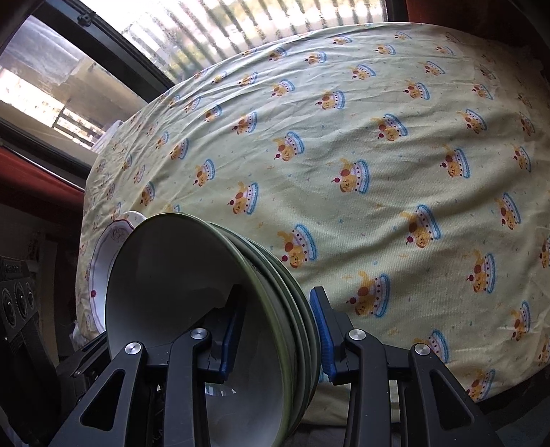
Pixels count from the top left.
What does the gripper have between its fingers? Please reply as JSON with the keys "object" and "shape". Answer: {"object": "pale grey-green dish", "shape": "round"}
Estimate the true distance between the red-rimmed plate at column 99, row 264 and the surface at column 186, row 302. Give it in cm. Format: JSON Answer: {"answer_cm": 25.5}
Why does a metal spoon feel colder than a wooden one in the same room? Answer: Metal conducts heat away from your hand faster than wood does.
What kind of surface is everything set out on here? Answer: A table with a patterned cloth
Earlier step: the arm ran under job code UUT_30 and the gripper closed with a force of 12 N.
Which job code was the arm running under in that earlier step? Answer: The arm was running under job code UUT_30.
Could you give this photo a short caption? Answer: Gripper with round dishware over table
